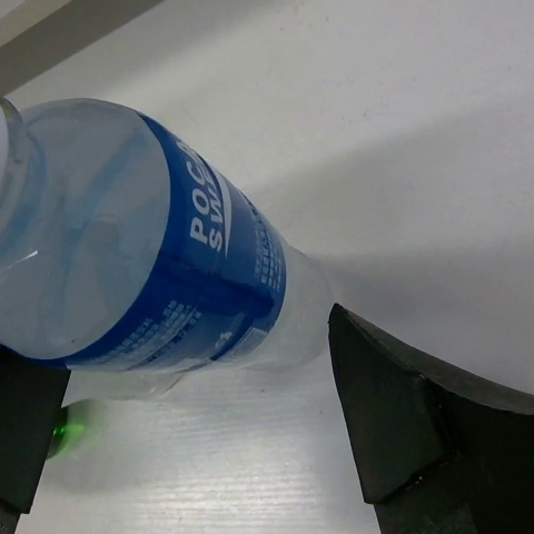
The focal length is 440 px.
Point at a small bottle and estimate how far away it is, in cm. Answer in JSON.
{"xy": [92, 244], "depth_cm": 8.3}
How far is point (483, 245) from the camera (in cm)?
20.0
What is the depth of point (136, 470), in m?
0.250
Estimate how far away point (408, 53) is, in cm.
23.3
